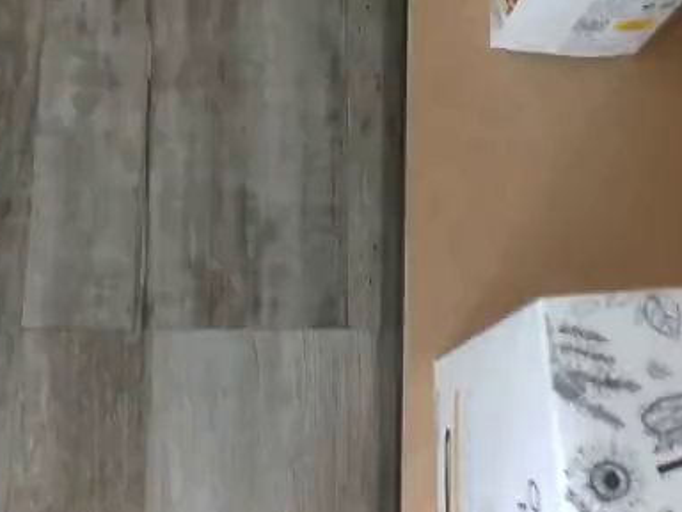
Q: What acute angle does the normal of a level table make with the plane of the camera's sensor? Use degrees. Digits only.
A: 80
